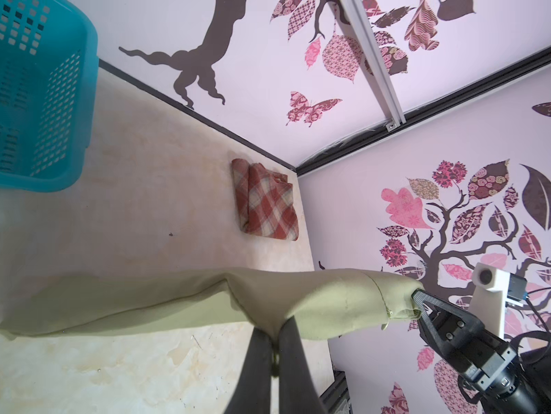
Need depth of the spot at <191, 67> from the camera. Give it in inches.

20.3

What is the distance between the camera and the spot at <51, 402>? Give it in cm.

27.3

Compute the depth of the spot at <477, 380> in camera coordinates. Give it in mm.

284

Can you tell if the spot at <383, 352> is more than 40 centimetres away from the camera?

yes

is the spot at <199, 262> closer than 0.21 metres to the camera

no

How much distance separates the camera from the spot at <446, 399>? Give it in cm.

66.7

